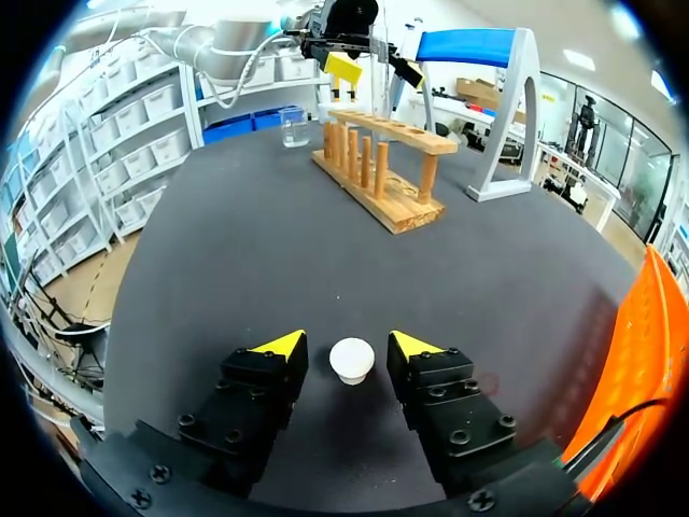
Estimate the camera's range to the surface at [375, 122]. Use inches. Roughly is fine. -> ~9 inches
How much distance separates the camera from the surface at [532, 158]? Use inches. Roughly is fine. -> ~10 inches
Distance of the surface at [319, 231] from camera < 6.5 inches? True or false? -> False
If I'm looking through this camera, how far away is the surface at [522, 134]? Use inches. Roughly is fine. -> ~47 inches
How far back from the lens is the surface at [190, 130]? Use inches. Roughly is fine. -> ~50 inches
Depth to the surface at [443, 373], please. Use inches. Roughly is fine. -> ~3 inches
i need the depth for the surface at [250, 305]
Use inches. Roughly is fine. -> ~6 inches
